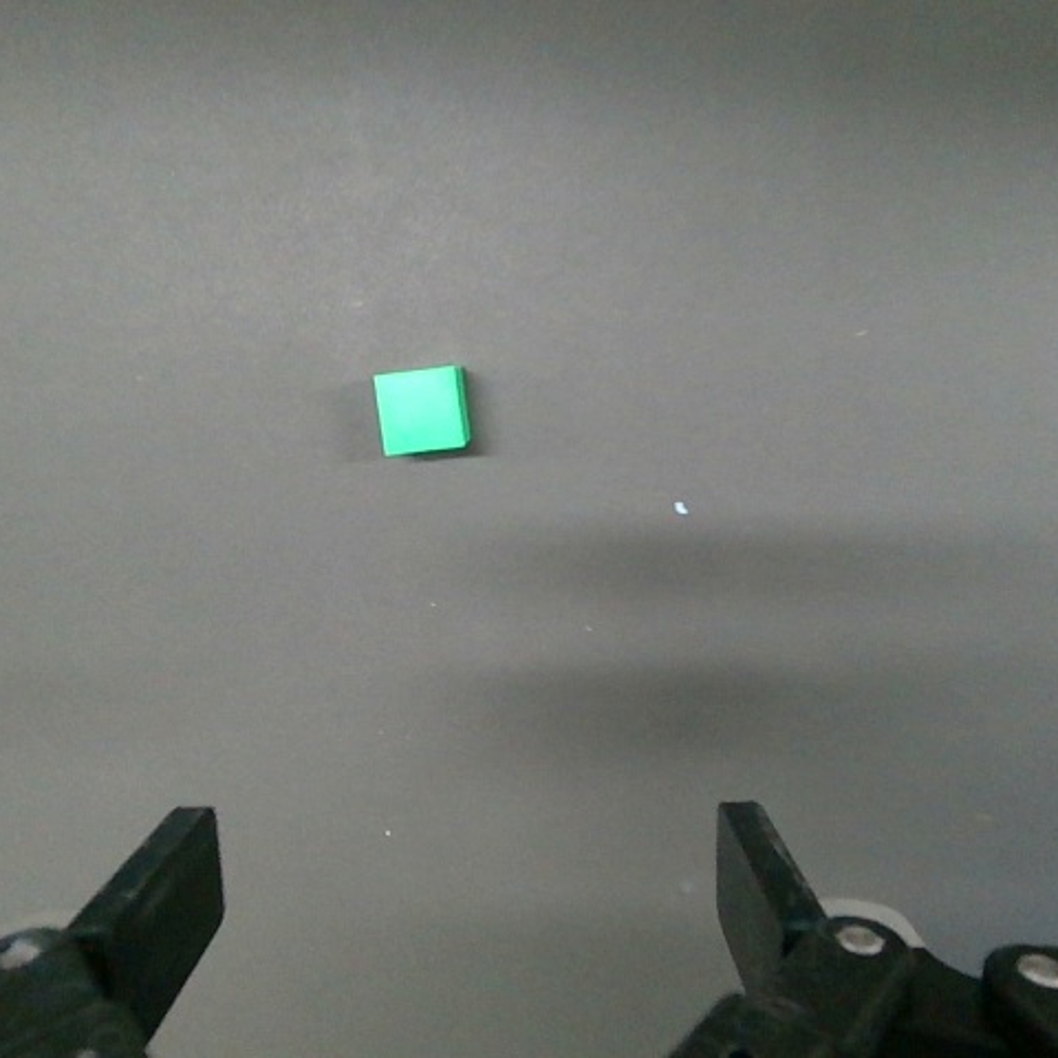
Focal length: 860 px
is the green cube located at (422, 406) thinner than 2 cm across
no
